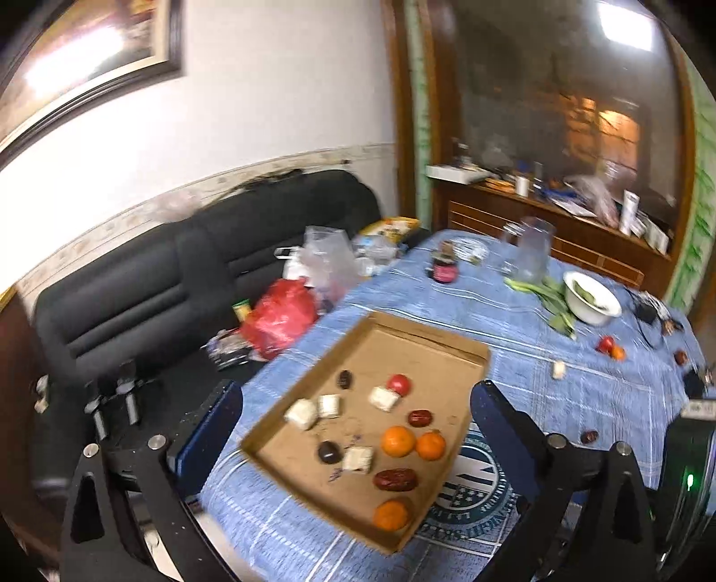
Question: How far is point (180, 245) from where the picture was taken in cm? No need to be exact. Leave out the unit.
Answer: 90

Question: How far does point (227, 99) lie from the point of view of this shot in cm? No need to be exact. Leave out the unit.
Answer: 92

Question: Along the viewing direction, how far away is point (299, 232) in cm? No need to be exact. Leave out the unit.
Answer: 118

Question: Estimate the true distance between point (228, 306) and point (200, 324). (Unit: cm) No need to be exact. Leave out the unit.
Answer: 14

Question: closest to cam between point (228, 306) and point (462, 201)?
Answer: point (228, 306)

